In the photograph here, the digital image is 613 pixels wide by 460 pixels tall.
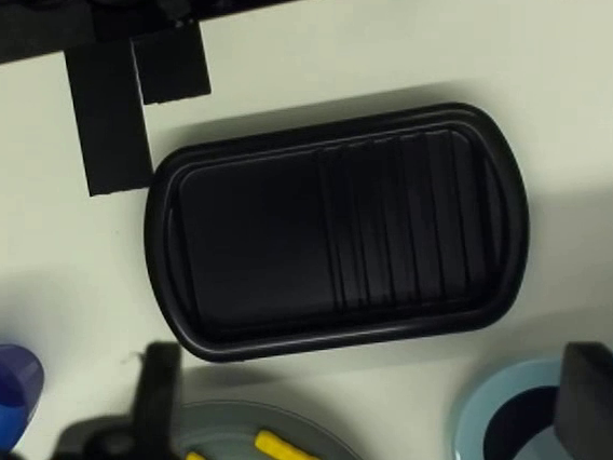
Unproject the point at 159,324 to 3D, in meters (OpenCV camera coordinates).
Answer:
(-0.111, 0.071, 0.583)

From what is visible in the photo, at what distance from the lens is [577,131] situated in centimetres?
56.3

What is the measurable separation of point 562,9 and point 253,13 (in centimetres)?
20.6

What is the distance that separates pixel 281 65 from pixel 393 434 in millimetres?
280

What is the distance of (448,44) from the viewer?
559 mm

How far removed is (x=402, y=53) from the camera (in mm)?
561

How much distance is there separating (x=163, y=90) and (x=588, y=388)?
1.505ft

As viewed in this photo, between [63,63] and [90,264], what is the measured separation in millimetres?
148

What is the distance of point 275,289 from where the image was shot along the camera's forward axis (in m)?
0.57

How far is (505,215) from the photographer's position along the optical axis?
0.55 m

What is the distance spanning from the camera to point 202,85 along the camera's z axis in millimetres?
566

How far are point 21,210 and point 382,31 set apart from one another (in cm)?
29.1

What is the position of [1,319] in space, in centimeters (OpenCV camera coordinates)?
(-23.4, 6.8, 58.5)

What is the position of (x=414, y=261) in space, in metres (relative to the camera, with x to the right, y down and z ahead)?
(0.075, 0.023, 0.570)

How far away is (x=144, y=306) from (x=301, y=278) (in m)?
0.12

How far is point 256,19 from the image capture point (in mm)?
561

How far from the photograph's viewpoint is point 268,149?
1.820 ft

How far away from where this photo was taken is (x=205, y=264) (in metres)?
0.57
